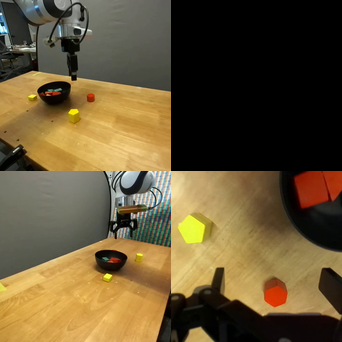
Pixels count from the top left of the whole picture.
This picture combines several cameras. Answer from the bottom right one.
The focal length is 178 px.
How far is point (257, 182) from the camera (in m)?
0.261
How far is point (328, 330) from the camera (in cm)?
8.5
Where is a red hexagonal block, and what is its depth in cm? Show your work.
Pixel: (275, 296)
Endpoints: (274, 277), (276, 306)
Size in the image = sqrt((276 - 274)^2 + (306 - 277)^2) = 29 px
Physical size: about 4.9 cm
Distance from the camera = focal length * physical size / size in the image = 178 * 4.9 / 29 = 30.1 cm
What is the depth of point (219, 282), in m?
0.127
